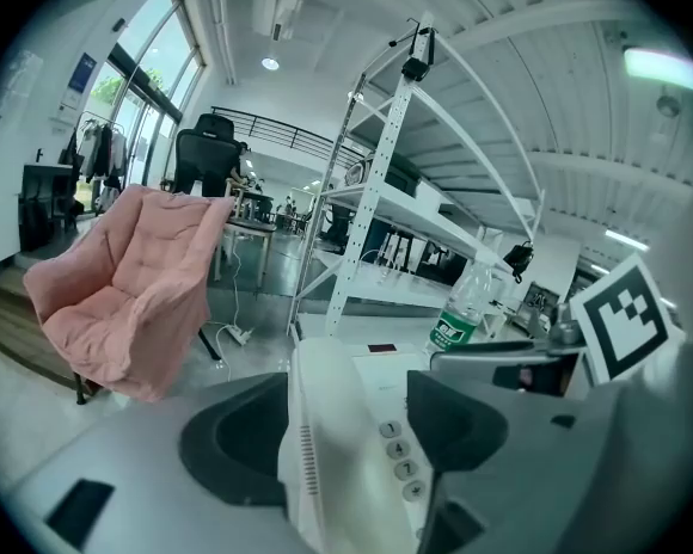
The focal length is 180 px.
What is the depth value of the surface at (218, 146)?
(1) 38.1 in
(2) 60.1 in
(1) 38.1 in
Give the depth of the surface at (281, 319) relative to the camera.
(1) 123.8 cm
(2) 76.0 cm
(1) 123.8 cm
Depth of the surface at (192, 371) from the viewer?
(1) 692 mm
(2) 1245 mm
(1) 692 mm
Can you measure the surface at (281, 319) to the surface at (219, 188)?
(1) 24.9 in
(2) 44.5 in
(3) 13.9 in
(2) 44.5 in
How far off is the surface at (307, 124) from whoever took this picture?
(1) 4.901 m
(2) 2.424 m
(1) 4.901 m
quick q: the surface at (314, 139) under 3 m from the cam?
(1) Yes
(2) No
(2) No
